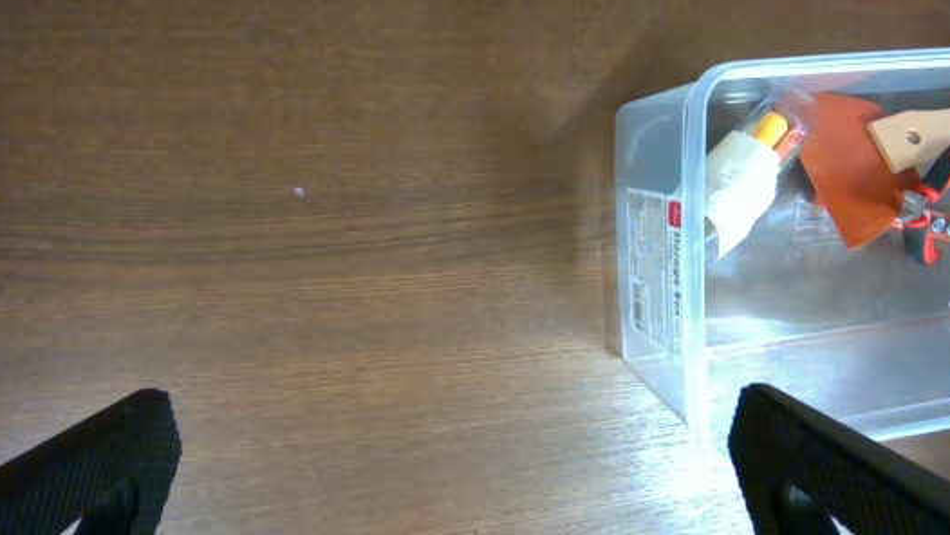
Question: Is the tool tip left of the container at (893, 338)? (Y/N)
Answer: Y.

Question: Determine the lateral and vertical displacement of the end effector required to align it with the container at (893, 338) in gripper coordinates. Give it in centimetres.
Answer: Right by 30.3 cm / down by 18.6 cm.

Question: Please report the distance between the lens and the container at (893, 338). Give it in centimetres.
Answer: Approx. 40.5 cm.

